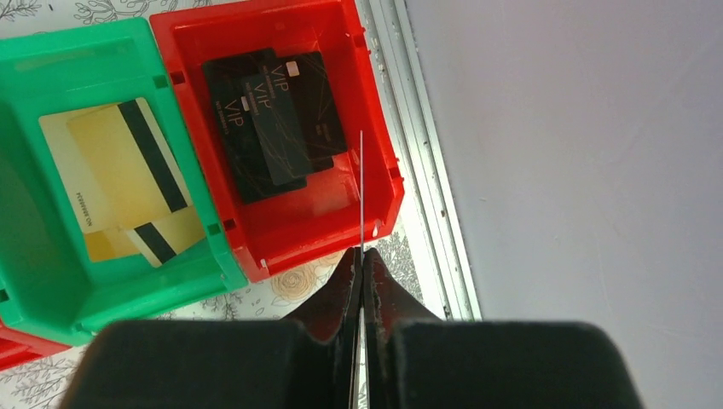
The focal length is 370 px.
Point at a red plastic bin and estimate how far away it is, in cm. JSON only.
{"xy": [292, 227], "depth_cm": 30.8}
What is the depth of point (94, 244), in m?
0.27
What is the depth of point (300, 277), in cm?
32.5
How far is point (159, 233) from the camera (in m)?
0.28
